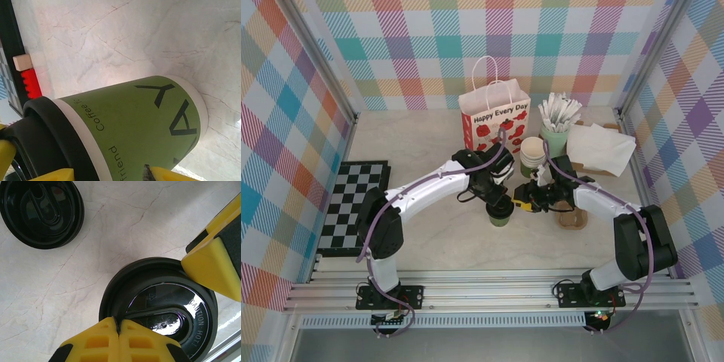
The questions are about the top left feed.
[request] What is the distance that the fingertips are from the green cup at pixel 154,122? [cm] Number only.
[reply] 4.4
